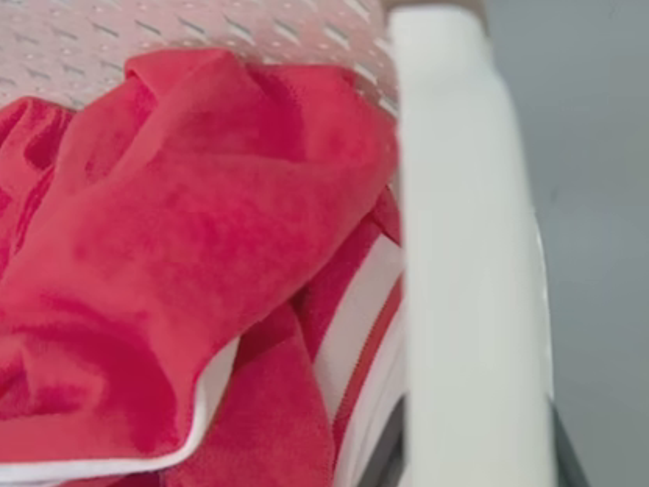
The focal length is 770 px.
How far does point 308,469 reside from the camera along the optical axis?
0.571 ft

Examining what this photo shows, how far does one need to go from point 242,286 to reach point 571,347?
0.25 metres

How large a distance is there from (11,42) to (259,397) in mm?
122

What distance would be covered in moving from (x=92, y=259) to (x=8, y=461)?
0.04 m

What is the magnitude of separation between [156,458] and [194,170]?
62 millimetres

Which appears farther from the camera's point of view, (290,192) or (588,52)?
(588,52)

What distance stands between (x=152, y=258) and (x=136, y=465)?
0.141 ft

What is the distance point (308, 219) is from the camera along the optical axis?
0.573 ft

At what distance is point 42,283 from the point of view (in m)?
0.18

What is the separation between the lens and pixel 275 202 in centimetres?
17.5

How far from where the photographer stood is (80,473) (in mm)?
161

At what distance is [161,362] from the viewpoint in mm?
164

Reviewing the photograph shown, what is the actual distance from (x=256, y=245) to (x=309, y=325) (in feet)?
0.09

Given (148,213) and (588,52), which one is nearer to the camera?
(148,213)

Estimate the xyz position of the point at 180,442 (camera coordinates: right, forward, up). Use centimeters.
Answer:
(-2.9, 16.1, -4.1)

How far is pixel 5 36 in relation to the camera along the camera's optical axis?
0.745 ft

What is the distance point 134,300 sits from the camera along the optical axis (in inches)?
6.60

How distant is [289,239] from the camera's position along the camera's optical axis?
0.567ft

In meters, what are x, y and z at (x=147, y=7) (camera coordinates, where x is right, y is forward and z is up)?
(-0.041, 0.203, 0.056)

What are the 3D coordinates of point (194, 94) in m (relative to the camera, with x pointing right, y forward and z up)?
(-0.029, 0.189, 0.034)

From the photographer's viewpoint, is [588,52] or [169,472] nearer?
[169,472]
